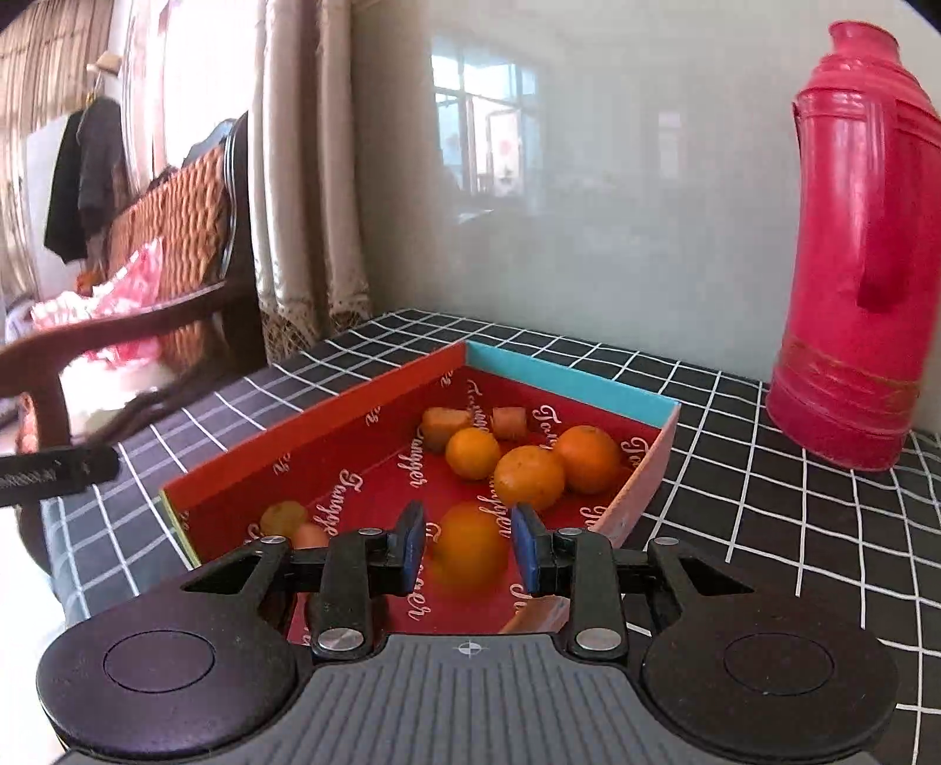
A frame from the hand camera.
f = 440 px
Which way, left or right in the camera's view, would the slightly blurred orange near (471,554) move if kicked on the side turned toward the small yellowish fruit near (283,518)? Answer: right
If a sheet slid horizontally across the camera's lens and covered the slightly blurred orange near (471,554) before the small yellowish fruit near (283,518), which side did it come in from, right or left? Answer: right
